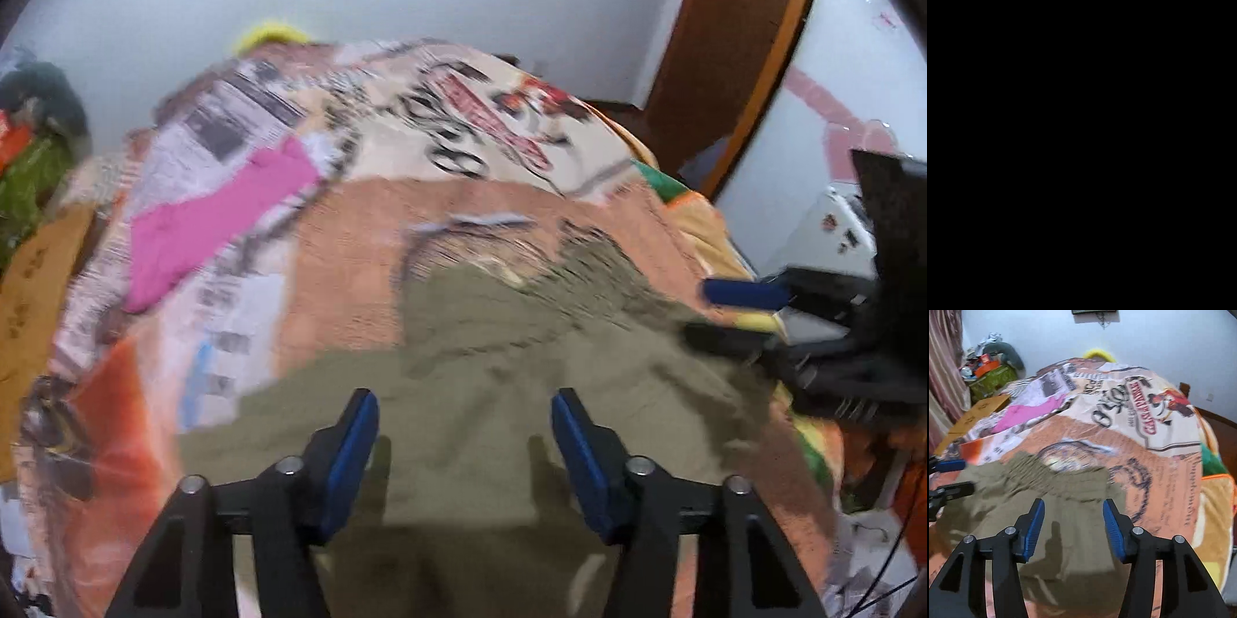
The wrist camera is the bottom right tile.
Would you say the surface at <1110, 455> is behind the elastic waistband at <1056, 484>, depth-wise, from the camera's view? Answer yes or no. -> Yes
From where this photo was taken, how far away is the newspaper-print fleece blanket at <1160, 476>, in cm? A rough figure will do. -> 25
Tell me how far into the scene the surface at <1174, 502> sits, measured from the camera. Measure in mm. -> 215
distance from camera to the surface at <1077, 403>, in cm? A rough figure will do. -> 38
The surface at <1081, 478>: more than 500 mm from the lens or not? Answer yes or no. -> No
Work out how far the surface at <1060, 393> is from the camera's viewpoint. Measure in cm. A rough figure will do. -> 56
